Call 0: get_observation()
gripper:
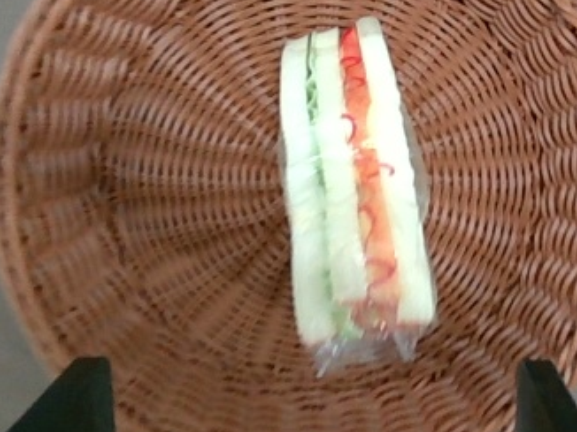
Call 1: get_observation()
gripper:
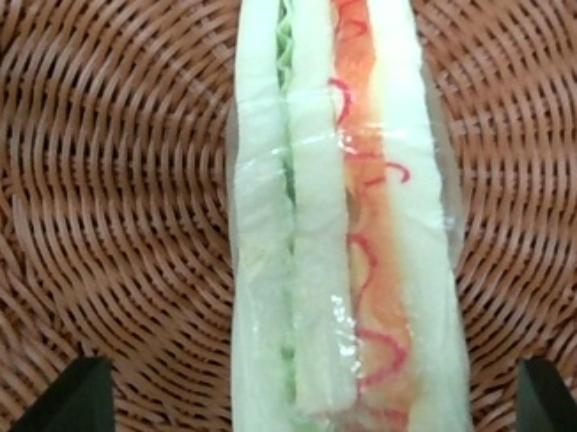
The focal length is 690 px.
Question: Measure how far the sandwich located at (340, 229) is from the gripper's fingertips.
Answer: Approximately 40 millimeters

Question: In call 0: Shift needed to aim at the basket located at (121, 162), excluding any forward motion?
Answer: Left 110 millimeters and up 17 millimeters

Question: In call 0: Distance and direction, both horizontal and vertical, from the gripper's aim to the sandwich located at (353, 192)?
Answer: Right 6 millimeters and up 23 millimeters

